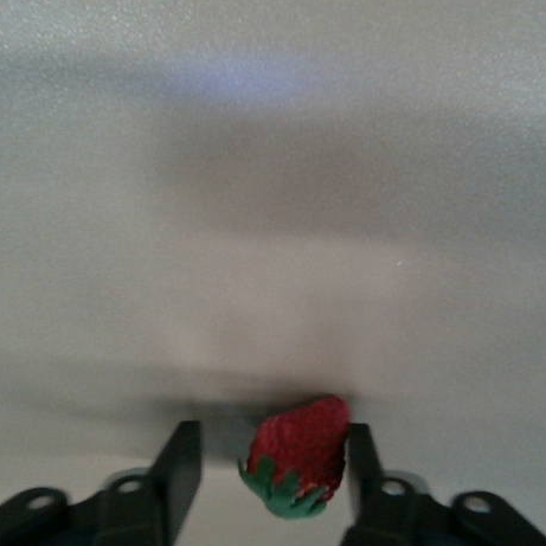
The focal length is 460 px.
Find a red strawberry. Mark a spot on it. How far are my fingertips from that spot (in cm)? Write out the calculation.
Where the fingertips would meet: pixel (277, 447), depth ≈ 16.4 cm
Red strawberry: pixel (295, 464), depth ≈ 13.9 cm
Forward = object depth - fingertip depth = 13.9 - 16.4 = -2.5 cm
Right of the fingertips ≈ 0.7 cm
Down from the fingertips ≈ -0.3 cm
Total distance = sqrt(forward^2 + right^2 + down^2) = sqrt((-2.5)^2 + 0.7^2 + (-0.3)^2) = 2.6 cm
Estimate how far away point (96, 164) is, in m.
0.128
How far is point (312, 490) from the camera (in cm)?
14.0
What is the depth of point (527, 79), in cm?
12.2
